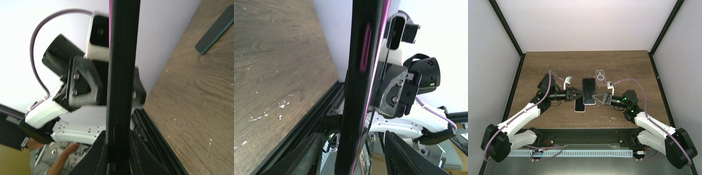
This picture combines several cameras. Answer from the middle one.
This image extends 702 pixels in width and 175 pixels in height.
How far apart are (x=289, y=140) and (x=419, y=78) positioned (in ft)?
1.062

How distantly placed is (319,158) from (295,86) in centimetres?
35.1

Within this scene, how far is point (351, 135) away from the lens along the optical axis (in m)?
0.080

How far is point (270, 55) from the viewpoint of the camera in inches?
13.50

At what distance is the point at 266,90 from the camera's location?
31.4 centimetres

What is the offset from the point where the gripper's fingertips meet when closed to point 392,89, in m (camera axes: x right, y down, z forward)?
(0.049, -0.034, 0.083)

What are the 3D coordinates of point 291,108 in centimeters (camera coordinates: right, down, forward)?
(-16.1, 5.3, 37.4)

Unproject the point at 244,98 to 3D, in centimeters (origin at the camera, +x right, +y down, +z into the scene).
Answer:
(-20.4, 1.8, 26.8)

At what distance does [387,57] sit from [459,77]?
609 mm

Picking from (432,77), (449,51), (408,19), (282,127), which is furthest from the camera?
(449,51)

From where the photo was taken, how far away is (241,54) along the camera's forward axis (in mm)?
278

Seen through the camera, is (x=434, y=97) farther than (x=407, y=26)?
Yes

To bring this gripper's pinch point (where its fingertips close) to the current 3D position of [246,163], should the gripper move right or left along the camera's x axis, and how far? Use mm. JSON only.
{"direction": "left", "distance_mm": 188}

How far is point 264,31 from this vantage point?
33.8cm

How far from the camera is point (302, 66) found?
45.3 centimetres

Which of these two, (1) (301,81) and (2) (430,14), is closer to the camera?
(1) (301,81)

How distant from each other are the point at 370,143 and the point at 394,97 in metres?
0.902

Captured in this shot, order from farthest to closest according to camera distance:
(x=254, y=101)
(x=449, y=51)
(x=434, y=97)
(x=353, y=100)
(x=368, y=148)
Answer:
(x=368, y=148), (x=434, y=97), (x=449, y=51), (x=254, y=101), (x=353, y=100)

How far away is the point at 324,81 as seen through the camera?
569 mm

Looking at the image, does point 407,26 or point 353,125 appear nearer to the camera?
point 353,125

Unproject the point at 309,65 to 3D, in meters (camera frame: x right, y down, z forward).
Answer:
(-0.147, -0.078, 0.486)

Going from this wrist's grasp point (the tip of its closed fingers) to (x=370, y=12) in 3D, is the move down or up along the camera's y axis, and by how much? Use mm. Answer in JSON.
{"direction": "up", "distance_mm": 63}

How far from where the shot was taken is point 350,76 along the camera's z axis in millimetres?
67

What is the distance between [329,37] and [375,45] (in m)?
0.680

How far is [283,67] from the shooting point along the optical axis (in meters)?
0.376

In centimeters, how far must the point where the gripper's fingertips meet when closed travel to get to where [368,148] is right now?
91.4

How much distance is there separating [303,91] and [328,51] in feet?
0.926
